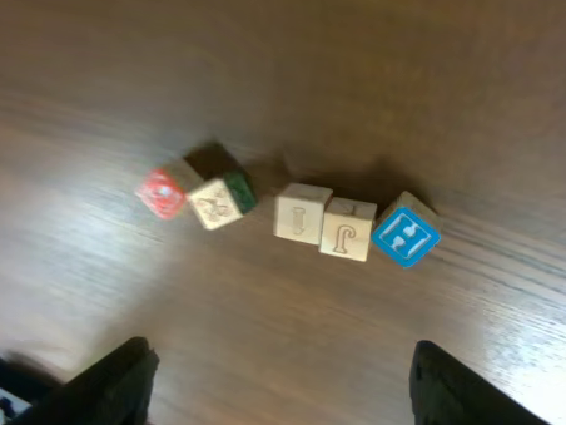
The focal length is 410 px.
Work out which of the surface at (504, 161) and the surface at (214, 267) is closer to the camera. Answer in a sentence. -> Between the surface at (504, 161) and the surface at (214, 267), the one that comes first in depth is the surface at (504, 161).
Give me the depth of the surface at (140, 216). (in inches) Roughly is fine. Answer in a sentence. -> The z-distance from the camera to the surface at (140, 216) is 13 inches.
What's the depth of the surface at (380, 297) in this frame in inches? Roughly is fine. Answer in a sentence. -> The distance from the camera to the surface at (380, 297) is 12 inches.
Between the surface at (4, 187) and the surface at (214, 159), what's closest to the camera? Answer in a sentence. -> Of the surface at (4, 187) and the surface at (214, 159), the camera is closer to the surface at (214, 159).
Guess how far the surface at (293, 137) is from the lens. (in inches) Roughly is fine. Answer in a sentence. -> Relative to the camera, the surface at (293, 137) sits at a depth of 11 inches.
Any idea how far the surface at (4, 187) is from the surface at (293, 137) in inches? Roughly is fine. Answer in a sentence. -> From the surface at (4, 187) to the surface at (293, 137) it is 11 inches.
